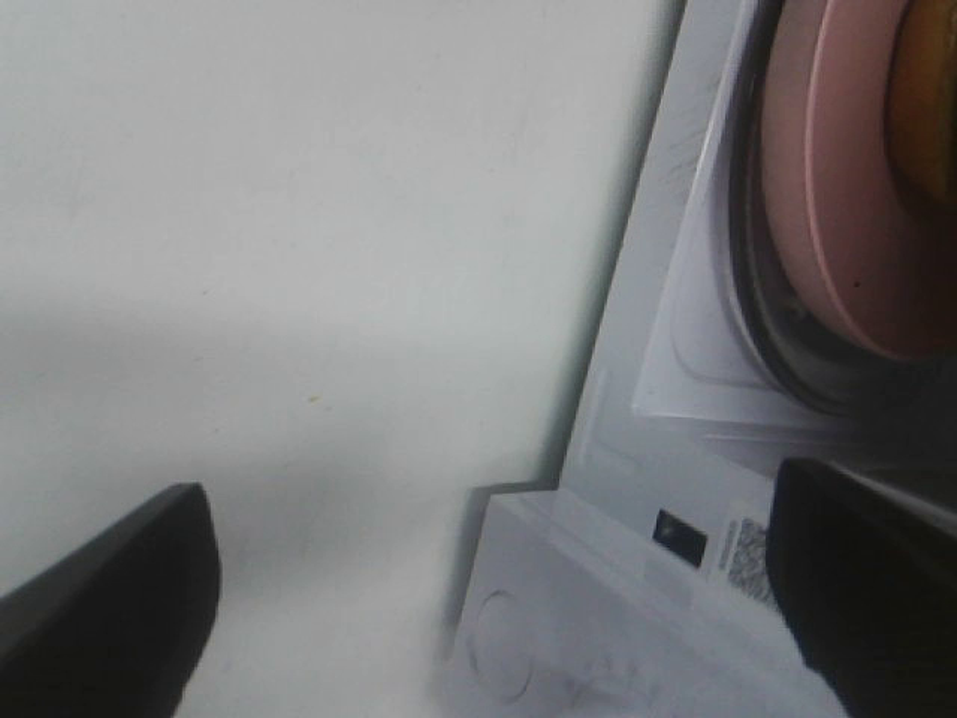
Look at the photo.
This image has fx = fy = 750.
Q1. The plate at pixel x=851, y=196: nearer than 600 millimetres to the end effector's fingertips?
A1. Yes

